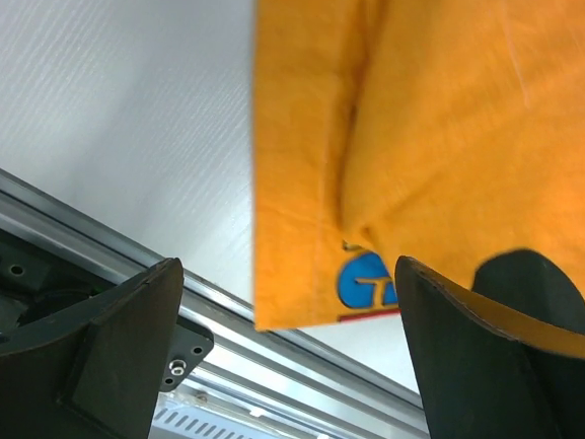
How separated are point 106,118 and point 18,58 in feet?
0.165

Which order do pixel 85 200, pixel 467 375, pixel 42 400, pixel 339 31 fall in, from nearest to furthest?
pixel 42 400 < pixel 467 375 < pixel 339 31 < pixel 85 200

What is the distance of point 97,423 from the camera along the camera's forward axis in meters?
0.083

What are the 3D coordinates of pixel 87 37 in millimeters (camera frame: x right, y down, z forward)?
(-108, -96, 202)

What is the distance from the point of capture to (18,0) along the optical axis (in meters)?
0.189

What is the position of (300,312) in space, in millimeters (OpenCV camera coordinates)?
(6, 76, 324)

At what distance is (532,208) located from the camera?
0.301m

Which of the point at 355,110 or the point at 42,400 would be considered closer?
the point at 42,400

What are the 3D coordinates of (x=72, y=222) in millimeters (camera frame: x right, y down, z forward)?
(-143, 2, 253)

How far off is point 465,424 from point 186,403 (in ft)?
1.029

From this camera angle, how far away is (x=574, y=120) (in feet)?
0.915

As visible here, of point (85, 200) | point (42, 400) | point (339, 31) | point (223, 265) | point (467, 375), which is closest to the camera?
point (42, 400)

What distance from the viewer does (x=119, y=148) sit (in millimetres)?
234

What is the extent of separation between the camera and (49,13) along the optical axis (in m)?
0.194

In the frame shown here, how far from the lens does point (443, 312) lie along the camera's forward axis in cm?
10.2

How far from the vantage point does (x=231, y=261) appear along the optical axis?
289 millimetres

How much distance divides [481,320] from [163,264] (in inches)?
3.78

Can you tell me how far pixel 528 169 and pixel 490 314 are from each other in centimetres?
24.5

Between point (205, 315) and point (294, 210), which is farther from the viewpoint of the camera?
point (205, 315)

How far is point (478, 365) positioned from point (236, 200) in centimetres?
20.2

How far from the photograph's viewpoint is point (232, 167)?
25.4cm

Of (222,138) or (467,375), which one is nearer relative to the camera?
(467,375)

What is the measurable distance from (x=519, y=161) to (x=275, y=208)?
7.08 inches
